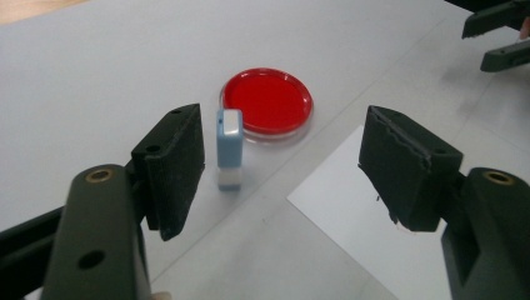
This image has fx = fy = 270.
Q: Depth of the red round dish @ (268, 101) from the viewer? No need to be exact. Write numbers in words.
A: Two hundred twenty-nine millimetres
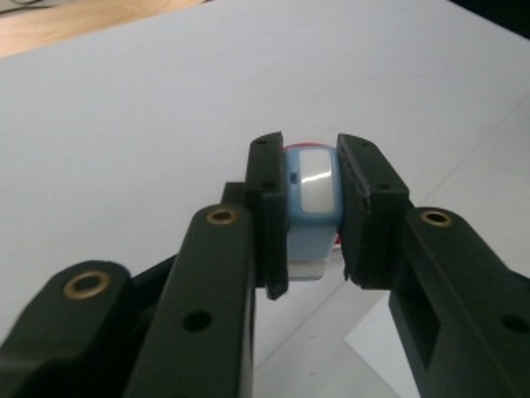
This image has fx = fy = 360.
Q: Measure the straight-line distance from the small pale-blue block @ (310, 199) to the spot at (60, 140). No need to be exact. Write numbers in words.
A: Two hundred two millimetres
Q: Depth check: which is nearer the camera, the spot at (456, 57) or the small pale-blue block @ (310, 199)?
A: The small pale-blue block @ (310, 199)
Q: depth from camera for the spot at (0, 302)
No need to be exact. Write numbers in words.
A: One hundred seventy-two millimetres
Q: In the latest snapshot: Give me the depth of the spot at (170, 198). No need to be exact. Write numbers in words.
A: Two hundred nineteen millimetres
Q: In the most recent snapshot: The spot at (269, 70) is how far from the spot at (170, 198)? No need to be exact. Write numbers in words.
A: One hundred fifty-eight millimetres
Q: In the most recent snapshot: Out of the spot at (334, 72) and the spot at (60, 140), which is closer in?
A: The spot at (60, 140)
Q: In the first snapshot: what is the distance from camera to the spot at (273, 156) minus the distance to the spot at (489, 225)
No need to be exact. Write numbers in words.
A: One hundred fifty-three millimetres
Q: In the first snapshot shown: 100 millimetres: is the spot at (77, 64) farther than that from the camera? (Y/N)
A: Y
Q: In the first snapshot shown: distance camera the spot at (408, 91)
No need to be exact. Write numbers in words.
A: Two hundred eighty millimetres
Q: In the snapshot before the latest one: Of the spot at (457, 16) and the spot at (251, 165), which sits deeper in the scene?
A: The spot at (457, 16)
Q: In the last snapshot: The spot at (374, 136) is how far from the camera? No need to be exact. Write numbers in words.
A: Two hundred seventy-four millimetres
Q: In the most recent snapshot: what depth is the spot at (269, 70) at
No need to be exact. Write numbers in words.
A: Three hundred thirteen millimetres
